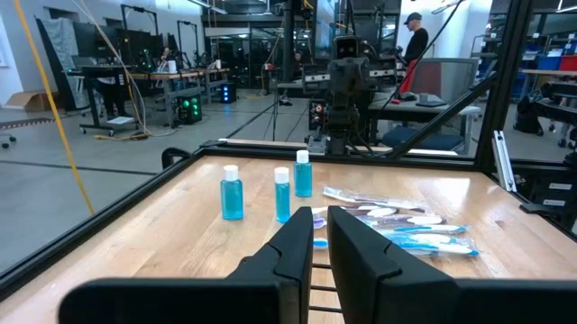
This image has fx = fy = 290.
Q1. Under 20 centimeters from my fingertips to the white cap near x=281, y=171?
A1. No.

Q2. Under 76 centimeters from my fingertips to the blue bottle near x=231, y=184?
A2. Yes.

